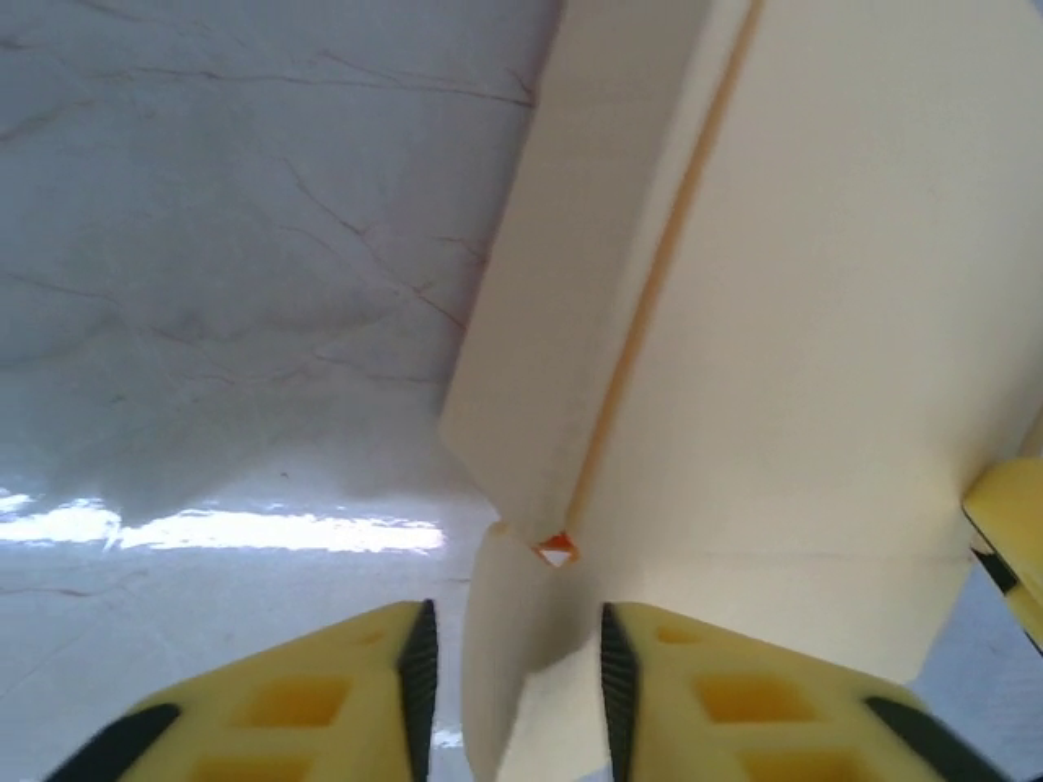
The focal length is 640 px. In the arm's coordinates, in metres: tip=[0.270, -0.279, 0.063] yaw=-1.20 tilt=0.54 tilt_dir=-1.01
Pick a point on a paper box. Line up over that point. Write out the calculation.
Paper box: pixel (815, 326)
Where the gripper would land: (517, 635)
Gap right in the image ≈ 0.055 m
Gap up in the image ≈ 0.039 m
Image right, in the arm's axes = (cos(yaw), sin(yaw)) = (cos(-1.20), sin(-1.20)) = (0.362, -0.932)
Image up, in the arm's axes = (-sin(yaw), cos(yaw)) = (0.932, 0.362)
Move = gap right × image right + gap up × image up = 0.055 × (0.362, -0.932) + 0.039 × (0.932, 0.362) = (0.056, -0.037) m
New position = tip + move = (0.270, -0.279) + (0.056, -0.037) = (0.326, -0.316) m
Length of the move = √(0.056² + (-0.037)²) = 0.067 m
Already lined up (within 0.02 m)? 0.067 ≥ 0.02, so no
